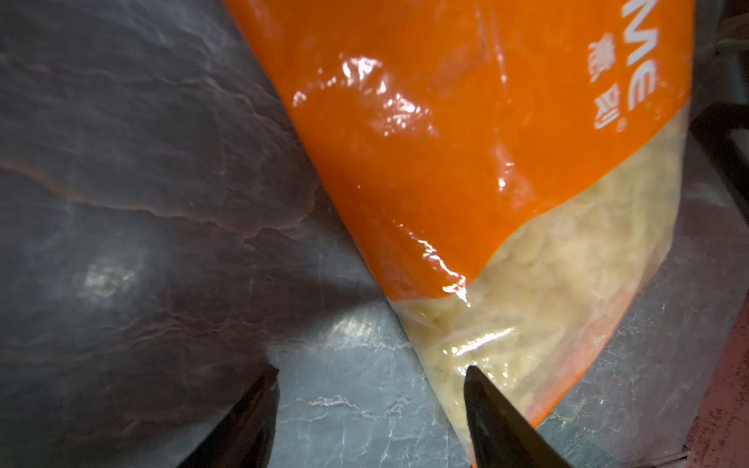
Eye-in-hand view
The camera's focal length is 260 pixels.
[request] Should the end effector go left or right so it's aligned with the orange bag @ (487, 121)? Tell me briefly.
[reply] The orange bag? right.
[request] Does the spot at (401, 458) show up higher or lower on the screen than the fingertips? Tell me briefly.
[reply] In the image, the spot at (401, 458) appears lower than the fingertips.
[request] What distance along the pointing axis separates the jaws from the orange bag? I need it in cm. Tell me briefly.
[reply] 2.8 cm from the fingertips.
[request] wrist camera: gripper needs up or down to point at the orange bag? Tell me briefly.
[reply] Looks like up.
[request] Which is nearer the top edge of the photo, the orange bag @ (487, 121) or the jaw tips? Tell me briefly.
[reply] The orange bag @ (487, 121) is closer to the top edge than the jaw tips.
